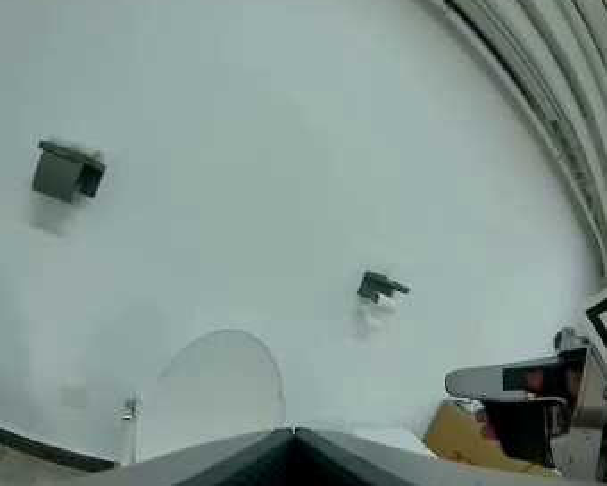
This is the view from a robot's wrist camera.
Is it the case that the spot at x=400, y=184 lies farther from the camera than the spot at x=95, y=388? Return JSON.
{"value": true}
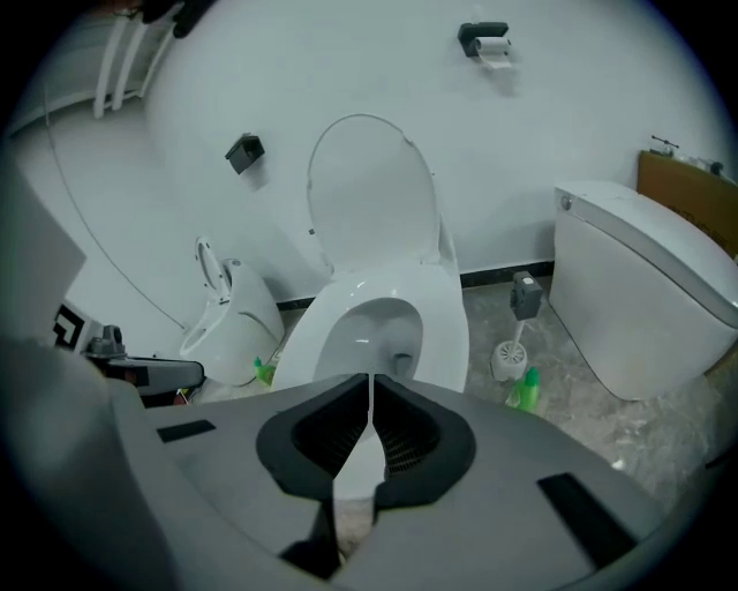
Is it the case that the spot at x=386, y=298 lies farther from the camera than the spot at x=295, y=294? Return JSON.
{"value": false}
